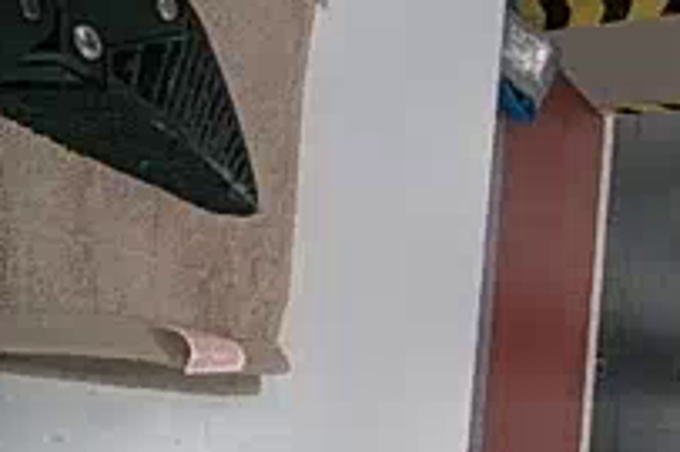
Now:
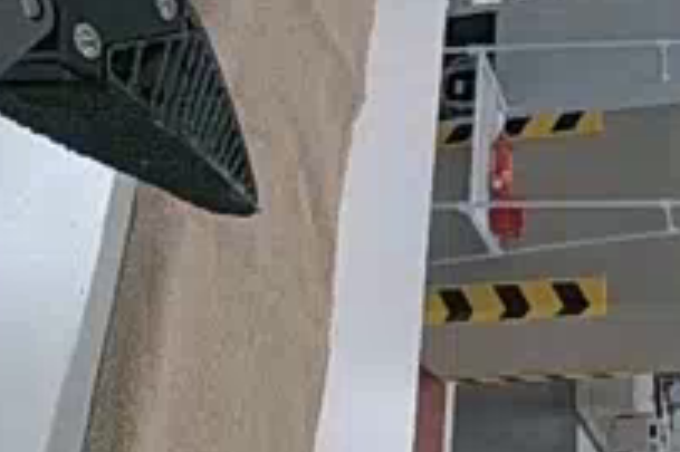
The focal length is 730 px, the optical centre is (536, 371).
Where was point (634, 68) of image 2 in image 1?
out of view
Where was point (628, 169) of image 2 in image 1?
out of view
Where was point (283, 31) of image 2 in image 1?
out of view
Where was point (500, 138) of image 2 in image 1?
out of view
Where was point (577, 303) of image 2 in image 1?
out of view
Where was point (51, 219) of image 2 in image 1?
out of view
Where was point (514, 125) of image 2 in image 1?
out of view
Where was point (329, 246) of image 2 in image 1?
out of view
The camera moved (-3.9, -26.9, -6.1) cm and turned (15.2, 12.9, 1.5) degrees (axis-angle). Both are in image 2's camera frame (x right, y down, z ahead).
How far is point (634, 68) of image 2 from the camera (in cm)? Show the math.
Same point in image 1: out of view, so can't triangulate
Estimated depth ≈ 238.3 cm
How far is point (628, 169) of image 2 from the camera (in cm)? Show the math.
Same point in image 1: out of view, so can't triangulate
Estimated depth ≈ 235.0 cm
